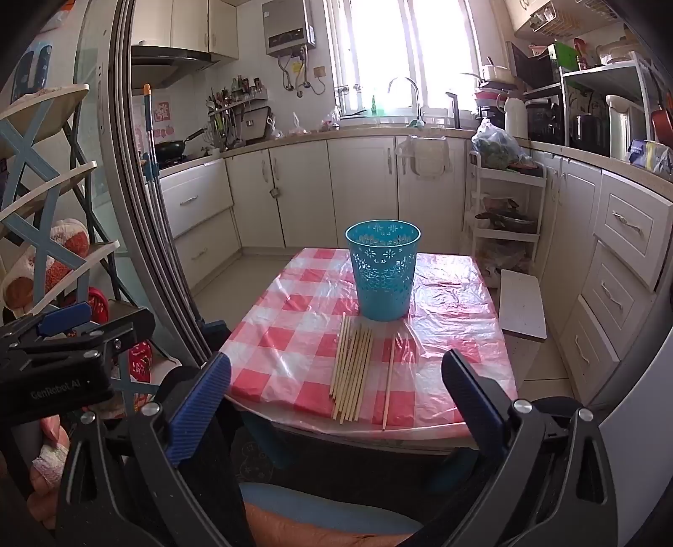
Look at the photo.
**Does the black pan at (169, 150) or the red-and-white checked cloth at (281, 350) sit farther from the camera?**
the black pan

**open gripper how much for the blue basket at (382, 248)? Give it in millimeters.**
about 108 millimeters

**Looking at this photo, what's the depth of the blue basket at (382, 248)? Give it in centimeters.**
about 39.0 centimeters

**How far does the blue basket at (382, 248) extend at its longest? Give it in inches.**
about 7.7 inches

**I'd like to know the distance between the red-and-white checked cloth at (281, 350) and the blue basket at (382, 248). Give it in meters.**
about 0.244 meters

